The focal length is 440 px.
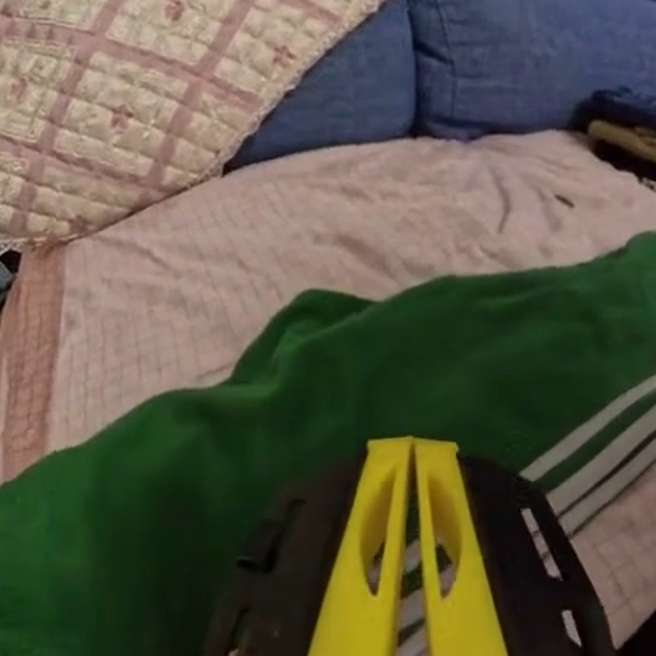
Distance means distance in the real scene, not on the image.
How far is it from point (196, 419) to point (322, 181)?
833mm

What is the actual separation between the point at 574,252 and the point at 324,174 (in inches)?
27.84

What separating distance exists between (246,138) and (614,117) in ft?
3.98

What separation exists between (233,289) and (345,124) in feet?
2.49

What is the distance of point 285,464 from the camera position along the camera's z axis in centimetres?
51.9

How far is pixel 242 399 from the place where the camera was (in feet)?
1.94

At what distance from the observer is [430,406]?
568mm

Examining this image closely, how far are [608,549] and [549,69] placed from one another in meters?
1.57

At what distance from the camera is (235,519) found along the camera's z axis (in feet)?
1.52

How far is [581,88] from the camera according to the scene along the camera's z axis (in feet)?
4.51

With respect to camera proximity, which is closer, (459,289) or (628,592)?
(628,592)

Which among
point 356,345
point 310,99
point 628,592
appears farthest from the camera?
point 310,99

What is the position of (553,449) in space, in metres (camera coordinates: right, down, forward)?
(0.284, 0.144, 0.492)

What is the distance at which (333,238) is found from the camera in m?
0.99

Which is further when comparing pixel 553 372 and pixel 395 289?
pixel 395 289

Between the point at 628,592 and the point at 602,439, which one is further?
the point at 602,439

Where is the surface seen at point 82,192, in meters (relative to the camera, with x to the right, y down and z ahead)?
(-0.696, -0.409, 1.166)

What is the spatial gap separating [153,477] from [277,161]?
1.07 meters

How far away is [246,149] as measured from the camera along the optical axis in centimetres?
128.2

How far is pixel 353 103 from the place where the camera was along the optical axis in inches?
52.36

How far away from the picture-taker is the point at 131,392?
72.7cm

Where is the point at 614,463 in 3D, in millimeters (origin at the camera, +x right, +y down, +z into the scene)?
(372, 161, 474)

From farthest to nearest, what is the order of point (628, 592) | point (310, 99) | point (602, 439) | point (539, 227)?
1. point (310, 99)
2. point (539, 227)
3. point (602, 439)
4. point (628, 592)
